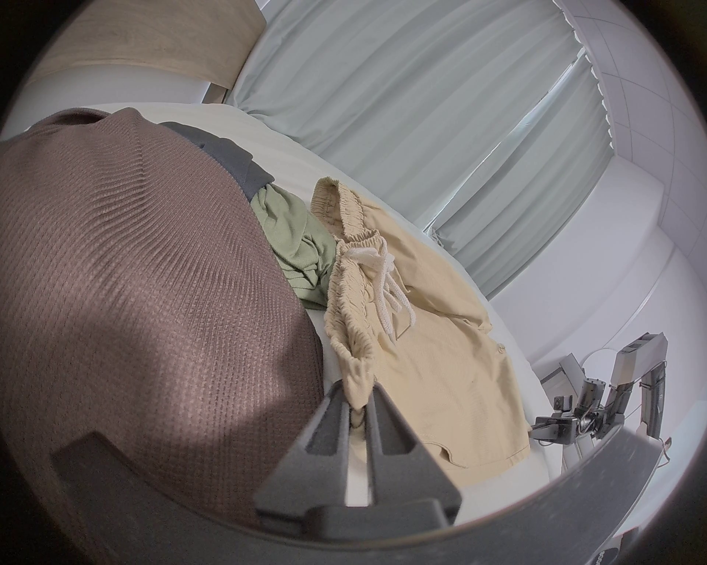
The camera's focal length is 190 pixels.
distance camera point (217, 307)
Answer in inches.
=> Point (217, 307) lies at roughly 3 in from the camera.
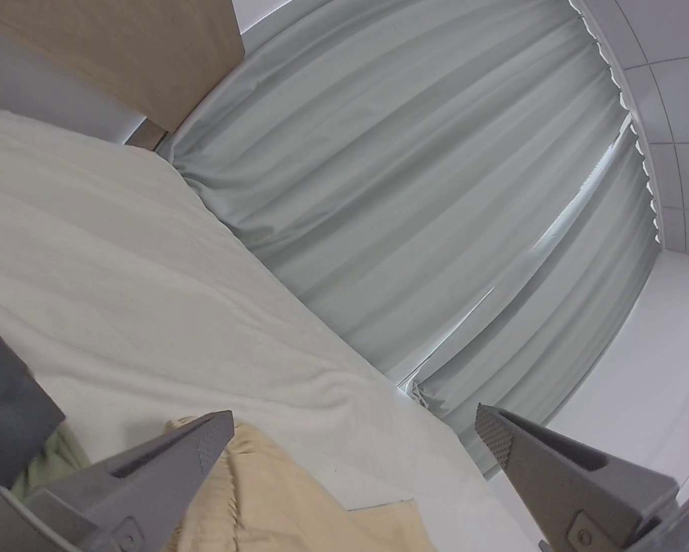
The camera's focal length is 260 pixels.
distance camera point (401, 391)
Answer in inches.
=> Point (401, 391) lies at roughly 47 in from the camera.
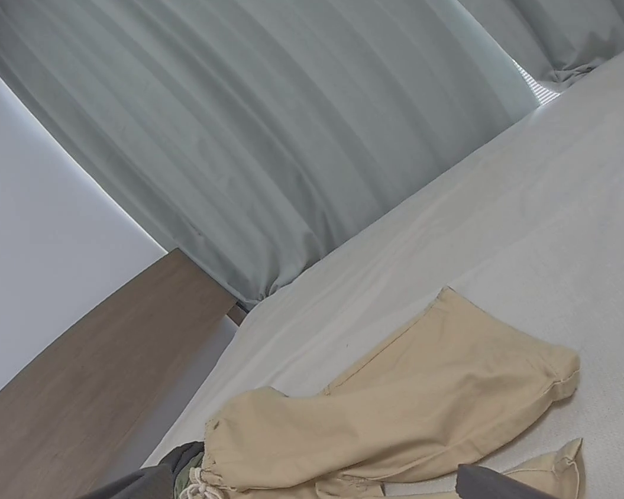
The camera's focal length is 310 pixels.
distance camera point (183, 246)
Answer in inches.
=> Point (183, 246) lies at roughly 54 in from the camera.
